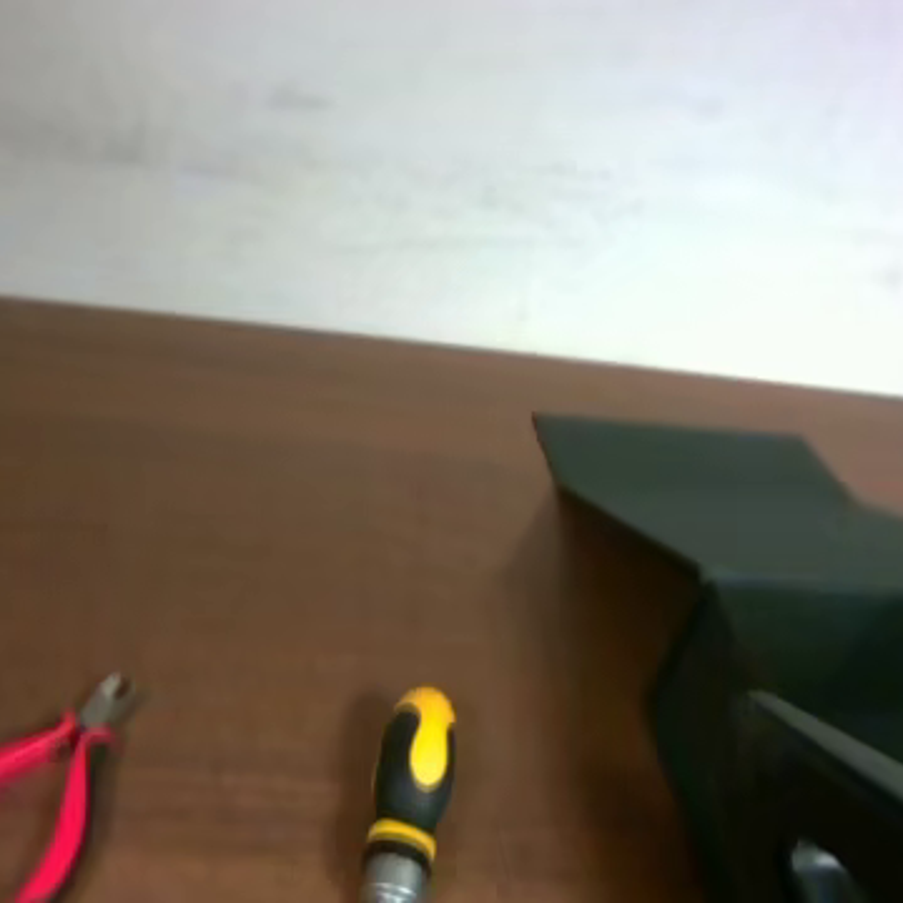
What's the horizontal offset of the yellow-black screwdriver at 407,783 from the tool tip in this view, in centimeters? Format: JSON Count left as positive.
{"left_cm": -2.6}
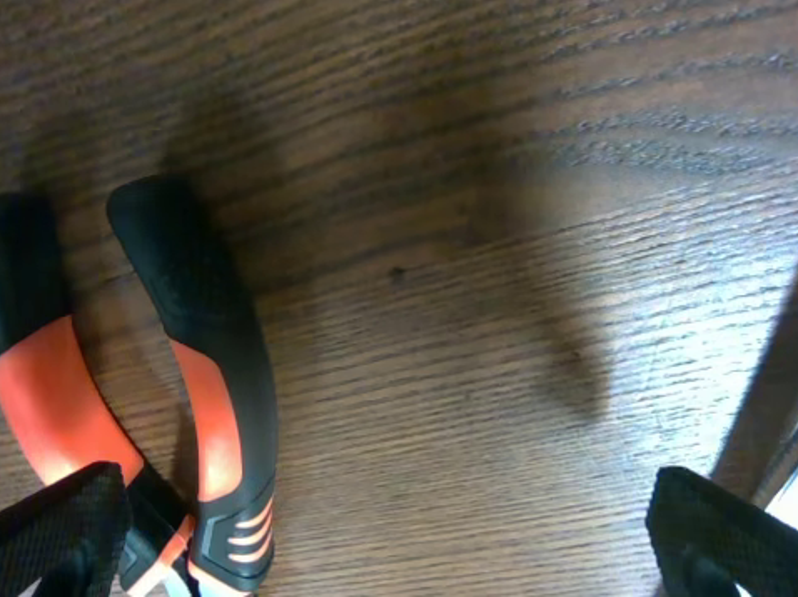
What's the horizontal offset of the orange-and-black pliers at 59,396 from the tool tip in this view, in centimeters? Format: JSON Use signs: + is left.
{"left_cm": 6.5}
